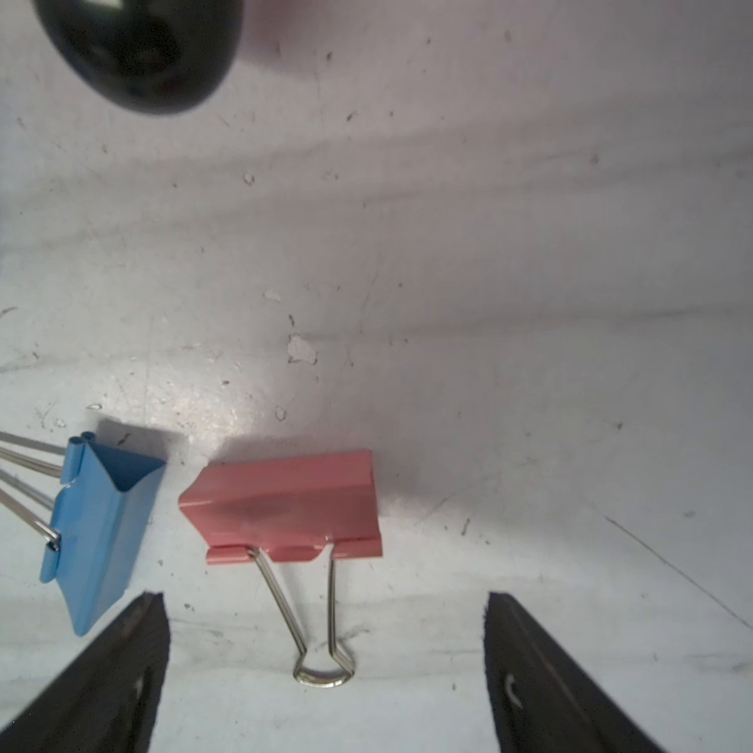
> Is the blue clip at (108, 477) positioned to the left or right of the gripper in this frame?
left
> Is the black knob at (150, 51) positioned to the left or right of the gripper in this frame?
left
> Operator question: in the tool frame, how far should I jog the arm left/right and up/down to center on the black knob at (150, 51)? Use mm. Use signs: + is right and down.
[-28, -101]
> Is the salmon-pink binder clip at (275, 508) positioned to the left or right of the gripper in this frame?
left
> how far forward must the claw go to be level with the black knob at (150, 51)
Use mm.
15
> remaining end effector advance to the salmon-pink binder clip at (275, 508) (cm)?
2.1
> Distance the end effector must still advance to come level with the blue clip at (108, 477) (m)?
0.027
